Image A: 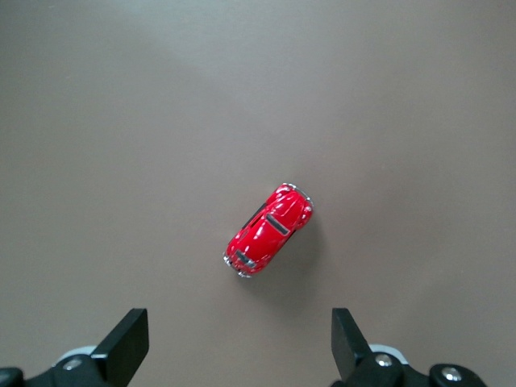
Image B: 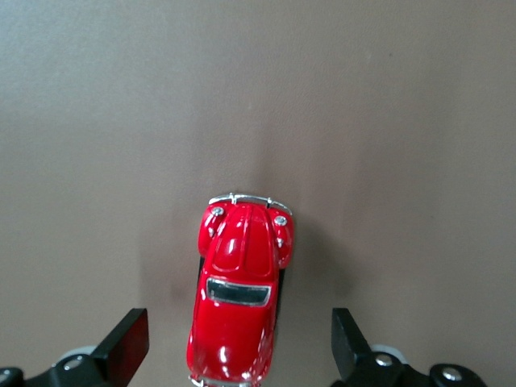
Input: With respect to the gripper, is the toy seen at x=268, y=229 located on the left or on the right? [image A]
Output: right
